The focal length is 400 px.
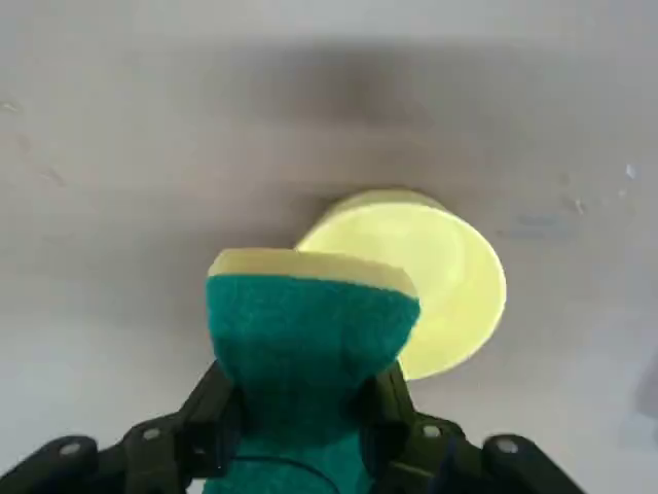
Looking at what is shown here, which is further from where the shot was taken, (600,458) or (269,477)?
(600,458)

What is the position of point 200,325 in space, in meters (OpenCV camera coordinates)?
(-0.095, 0.054, 0.287)

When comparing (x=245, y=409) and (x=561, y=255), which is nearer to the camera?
(x=245, y=409)

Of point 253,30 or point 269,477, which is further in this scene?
point 253,30

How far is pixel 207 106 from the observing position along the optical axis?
0.673 ft

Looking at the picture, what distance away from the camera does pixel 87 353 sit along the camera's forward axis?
1.015 ft

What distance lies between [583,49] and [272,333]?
0.622ft

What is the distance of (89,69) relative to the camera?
198 millimetres

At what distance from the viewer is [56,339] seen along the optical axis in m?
0.303

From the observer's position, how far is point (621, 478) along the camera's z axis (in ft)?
1.180

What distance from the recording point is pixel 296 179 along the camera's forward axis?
0.736ft

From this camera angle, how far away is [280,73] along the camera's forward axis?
0.195 metres

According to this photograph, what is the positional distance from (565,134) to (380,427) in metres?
0.180

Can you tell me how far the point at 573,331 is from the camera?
10.73 inches

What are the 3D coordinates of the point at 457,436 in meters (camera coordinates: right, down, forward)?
(0.032, 0.047, 0.101)

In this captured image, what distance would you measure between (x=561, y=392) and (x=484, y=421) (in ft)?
0.211

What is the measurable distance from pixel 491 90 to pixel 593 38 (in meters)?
0.047
